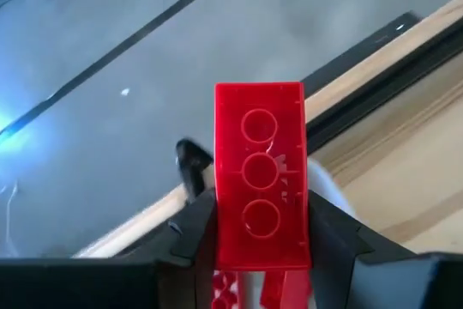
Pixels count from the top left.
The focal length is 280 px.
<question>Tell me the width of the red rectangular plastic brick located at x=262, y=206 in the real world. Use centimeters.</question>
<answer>roughly 3.1cm</answer>
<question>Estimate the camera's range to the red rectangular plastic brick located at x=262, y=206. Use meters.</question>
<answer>roughly 0.094m</answer>
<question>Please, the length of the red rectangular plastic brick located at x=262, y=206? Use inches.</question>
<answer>roughly 2.5in</answer>
